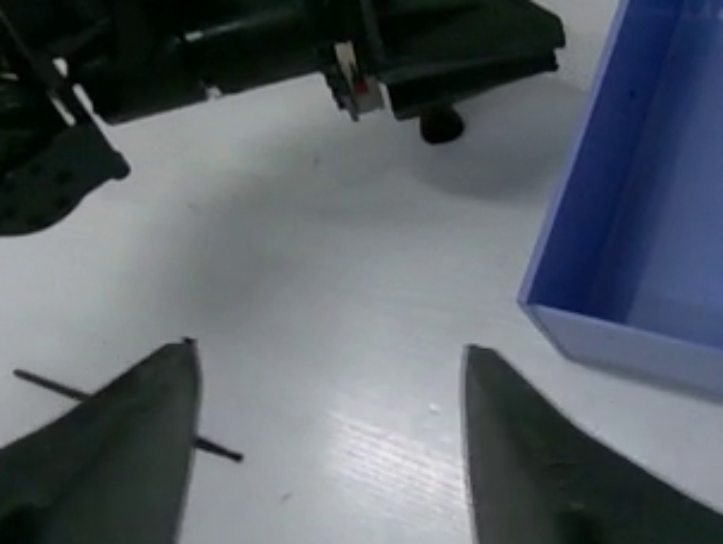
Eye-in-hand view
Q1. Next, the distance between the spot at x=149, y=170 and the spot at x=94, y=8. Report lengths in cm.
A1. 19.6 centimeters.

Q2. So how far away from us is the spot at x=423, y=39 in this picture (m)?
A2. 0.385 meters.

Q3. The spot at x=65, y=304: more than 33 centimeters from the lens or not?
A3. Yes.

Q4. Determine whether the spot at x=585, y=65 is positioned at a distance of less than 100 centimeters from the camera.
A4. Yes.

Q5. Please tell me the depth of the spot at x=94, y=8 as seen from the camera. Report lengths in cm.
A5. 36.7 centimeters.

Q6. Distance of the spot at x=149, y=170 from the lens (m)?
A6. 0.557 meters.

